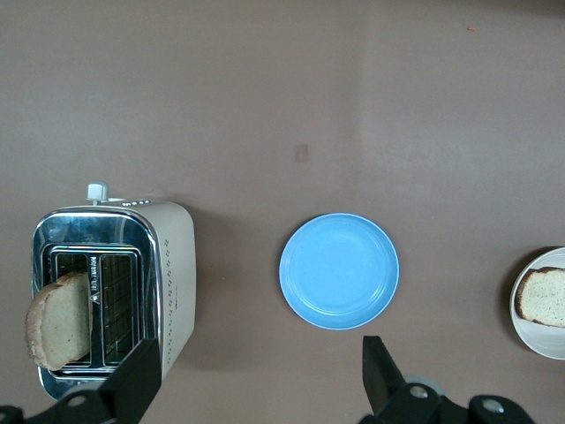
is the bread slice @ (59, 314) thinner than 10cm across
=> yes
